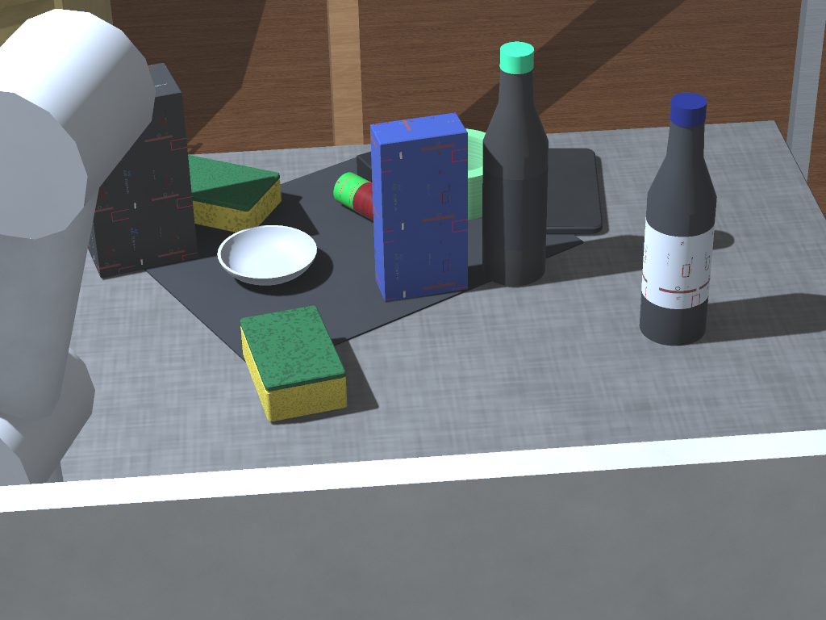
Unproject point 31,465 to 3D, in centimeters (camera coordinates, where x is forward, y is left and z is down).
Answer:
(130.4, 26.7, 10.9)

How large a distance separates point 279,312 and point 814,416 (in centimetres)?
47.3

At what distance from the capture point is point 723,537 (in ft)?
3.14

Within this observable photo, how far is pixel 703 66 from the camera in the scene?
3.98 metres

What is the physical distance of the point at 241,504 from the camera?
36.07 inches

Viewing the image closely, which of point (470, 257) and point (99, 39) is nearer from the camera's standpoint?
point (99, 39)

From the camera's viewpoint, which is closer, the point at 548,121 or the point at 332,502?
the point at 332,502

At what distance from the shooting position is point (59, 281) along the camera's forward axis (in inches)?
48.77

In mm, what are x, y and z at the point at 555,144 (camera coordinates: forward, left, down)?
(1978, -151, -175)

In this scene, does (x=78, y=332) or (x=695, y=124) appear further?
(x=78, y=332)

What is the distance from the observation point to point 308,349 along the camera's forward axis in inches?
63.19

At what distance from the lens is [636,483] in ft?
3.05

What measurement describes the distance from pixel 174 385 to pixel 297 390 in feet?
0.42

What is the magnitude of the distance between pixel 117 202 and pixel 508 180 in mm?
366

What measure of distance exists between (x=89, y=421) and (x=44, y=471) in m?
0.27

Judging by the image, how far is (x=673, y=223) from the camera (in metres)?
1.60

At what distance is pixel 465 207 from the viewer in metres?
1.70

